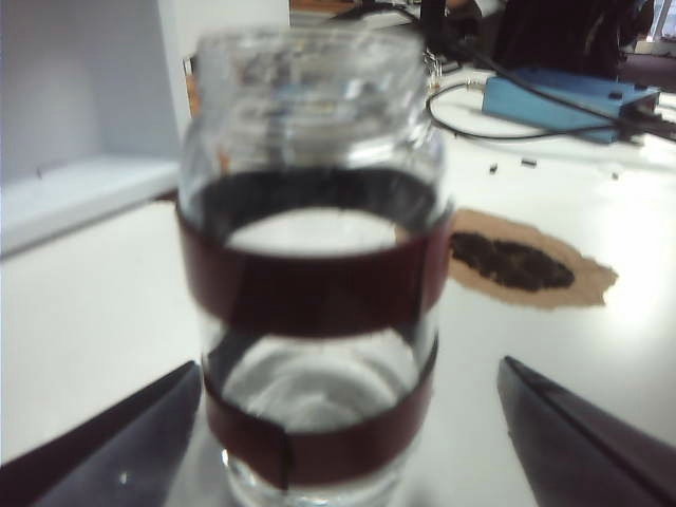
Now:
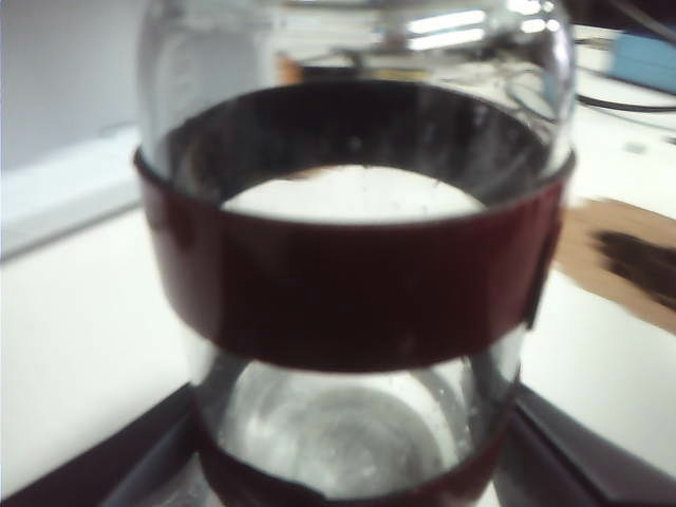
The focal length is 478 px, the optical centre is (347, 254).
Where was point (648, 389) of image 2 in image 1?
[472, 336]
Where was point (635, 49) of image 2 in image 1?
[496, 90]
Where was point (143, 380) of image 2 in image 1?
[75, 362]
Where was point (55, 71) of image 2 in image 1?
out of view
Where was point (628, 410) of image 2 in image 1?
[456, 350]
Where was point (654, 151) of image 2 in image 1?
[504, 170]
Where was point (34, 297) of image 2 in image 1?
out of view
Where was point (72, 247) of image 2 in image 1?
[8, 266]
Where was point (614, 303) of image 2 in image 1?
[456, 281]
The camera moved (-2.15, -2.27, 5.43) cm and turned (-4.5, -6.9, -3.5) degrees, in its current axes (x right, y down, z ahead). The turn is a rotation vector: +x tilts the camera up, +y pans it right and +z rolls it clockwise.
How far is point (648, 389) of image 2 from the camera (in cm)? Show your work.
Same point in image 1: (472, 336)
Lens distortion: small
Without the rotation = (472, 336) rotated by (4.5, 6.9, 3.5) degrees = (530, 310)
Shift in x = 530 − 648 = -118 px
Pixels from centre = 530 − 347 = 183 px
Depth = (focal length × move right − pixels from centre × move ahead) / shift = (478 × (-2.15) − 183 × 5.43) / (-118) = (-1027.7 − 993.69) / (-118) = -2021.39 / (-118) = 17.1 cm
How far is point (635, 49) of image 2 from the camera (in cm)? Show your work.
Same point in image 1: (496, 90)
Lens distortion: small
Without the rotation = (496, 90) rotated by (4.5, 6.9, 3.5) degrees = (580, 50)
Shift in x = 580 − 635 = -55 px
Pixels from centre = 580 − 347 = 233 px
Depth = (focal length × move right − pixels from centre × move ahead) / shift = (478 × (-2.15) − 233 × 5.43) / (-55) = (-1027.7 − 1265.19) / (-55) = -2292.89 / (-55) = 41.7 cm
